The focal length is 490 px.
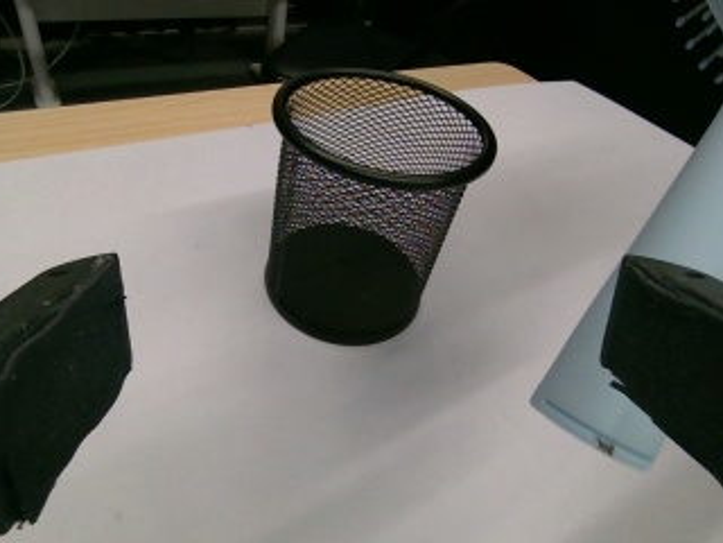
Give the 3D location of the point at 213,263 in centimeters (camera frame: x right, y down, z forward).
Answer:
(-7.9, -0.4, 25.6)

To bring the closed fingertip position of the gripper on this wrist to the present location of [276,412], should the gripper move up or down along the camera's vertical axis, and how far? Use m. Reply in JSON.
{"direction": "down", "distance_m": 0.052}

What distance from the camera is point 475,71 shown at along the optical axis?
1.891 ft

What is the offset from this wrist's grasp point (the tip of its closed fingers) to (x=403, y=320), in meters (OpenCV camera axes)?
(0.017, 0.016, 0.127)

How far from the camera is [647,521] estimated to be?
205mm

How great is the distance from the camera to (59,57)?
160.4cm

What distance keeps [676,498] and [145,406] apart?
227 mm

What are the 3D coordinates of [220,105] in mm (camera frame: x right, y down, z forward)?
(-121, -142, 411)

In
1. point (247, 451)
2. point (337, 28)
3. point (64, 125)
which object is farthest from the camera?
point (337, 28)

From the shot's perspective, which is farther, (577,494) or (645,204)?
(645,204)

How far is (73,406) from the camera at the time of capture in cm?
6.9

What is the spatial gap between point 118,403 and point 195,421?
0.104 feet

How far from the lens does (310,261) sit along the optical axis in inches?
8.11

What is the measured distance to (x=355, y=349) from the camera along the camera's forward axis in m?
0.235

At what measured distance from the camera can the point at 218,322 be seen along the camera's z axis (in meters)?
0.230

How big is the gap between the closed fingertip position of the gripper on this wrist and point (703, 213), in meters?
0.084

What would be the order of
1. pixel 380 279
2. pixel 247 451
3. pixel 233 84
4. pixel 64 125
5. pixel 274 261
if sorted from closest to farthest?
pixel 247 451, pixel 380 279, pixel 274 261, pixel 64 125, pixel 233 84

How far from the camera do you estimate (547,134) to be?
0.446 meters

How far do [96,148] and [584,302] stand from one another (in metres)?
0.337

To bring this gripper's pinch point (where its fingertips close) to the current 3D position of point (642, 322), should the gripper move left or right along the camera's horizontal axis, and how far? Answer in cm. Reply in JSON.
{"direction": "right", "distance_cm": 4.4}

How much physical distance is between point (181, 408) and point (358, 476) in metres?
0.076

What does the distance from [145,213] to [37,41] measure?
4.581 feet

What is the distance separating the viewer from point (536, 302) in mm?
286

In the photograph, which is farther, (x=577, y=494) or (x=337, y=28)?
(x=337, y=28)

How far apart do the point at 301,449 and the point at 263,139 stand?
0.764 feet

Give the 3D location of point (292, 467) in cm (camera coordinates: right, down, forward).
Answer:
(-2.7, 7.6, 18.9)

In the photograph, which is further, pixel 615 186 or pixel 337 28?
pixel 337 28
